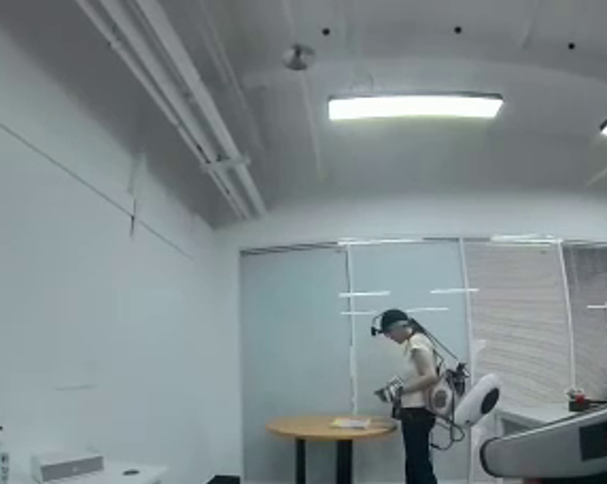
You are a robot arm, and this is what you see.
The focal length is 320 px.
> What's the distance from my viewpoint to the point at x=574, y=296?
109.1 in
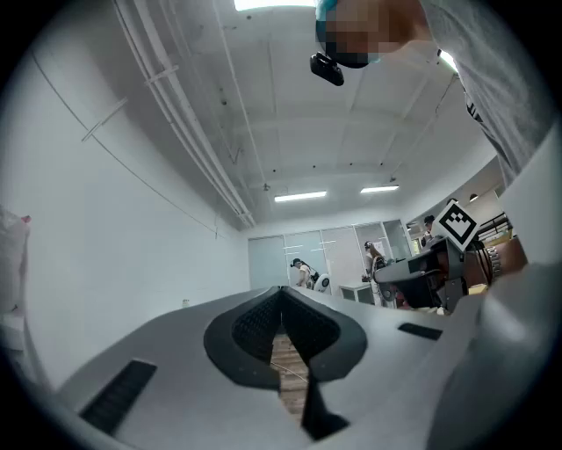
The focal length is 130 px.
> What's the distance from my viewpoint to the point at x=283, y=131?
93.2 in
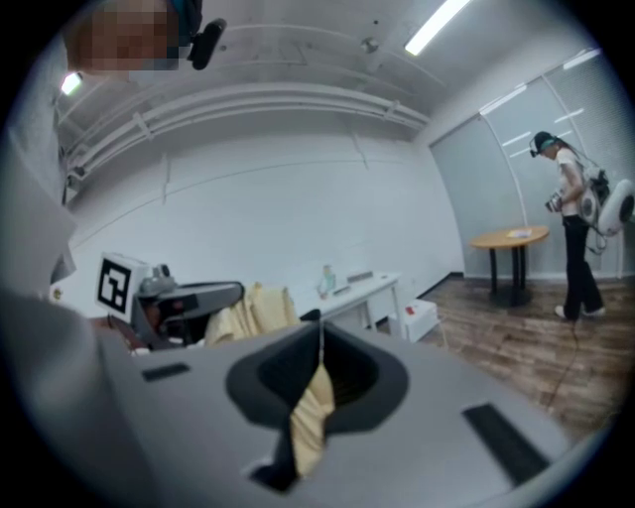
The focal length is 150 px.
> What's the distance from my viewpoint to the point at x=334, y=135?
70.1 in
